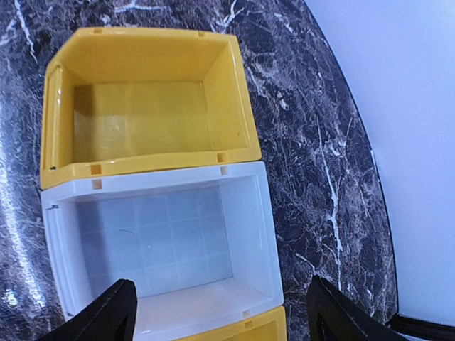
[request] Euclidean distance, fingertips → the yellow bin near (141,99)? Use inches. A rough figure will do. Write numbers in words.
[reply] Eight inches.
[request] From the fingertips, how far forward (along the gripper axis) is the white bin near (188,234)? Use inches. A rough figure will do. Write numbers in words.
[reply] Five inches.
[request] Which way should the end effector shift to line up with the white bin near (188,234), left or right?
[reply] Left.
